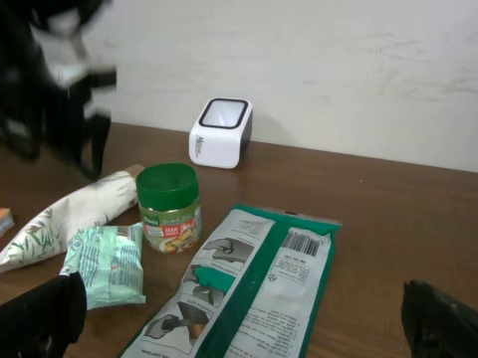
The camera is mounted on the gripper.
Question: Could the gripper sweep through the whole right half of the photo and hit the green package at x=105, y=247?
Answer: no

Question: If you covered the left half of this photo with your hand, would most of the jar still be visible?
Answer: no

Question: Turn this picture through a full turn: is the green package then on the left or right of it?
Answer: left

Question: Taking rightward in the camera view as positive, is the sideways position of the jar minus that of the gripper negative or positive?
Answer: negative

